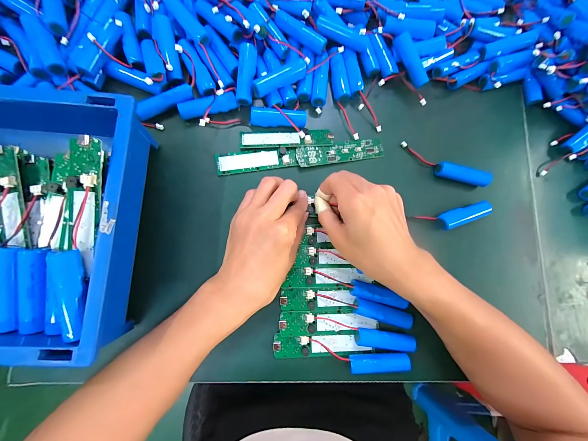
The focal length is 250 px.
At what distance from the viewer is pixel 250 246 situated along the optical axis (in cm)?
23.2

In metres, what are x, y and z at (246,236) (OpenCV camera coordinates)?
(-0.045, 0.015, 0.235)

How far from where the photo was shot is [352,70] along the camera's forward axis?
31.9cm

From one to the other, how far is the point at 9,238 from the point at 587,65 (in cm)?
66.4

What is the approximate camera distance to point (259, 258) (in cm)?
22.8

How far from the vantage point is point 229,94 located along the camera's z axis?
0.957 ft

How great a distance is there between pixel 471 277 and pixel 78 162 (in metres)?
0.43

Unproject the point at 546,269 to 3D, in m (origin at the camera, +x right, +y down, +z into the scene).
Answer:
(0.328, 0.063, 0.323)

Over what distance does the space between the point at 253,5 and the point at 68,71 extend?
0.22 metres

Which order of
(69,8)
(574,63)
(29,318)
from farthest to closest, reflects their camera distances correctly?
1. (574,63)
2. (69,8)
3. (29,318)

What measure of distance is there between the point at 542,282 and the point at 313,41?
0.42 metres

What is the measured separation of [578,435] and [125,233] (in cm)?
42.4

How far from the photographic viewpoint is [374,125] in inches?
12.80

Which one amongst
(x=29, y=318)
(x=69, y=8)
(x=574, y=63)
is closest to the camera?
(x=29, y=318)

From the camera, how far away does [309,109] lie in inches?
12.75

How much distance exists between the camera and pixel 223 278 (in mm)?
242

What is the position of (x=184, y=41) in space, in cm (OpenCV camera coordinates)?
(-12.9, -21.2, 29.3)

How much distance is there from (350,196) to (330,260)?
9.3 centimetres

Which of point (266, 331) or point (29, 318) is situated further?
point (266, 331)

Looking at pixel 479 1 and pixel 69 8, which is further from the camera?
pixel 479 1

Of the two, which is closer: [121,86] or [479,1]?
[121,86]

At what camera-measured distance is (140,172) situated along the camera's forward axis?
24.1 centimetres

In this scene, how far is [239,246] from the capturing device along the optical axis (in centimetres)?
23.8
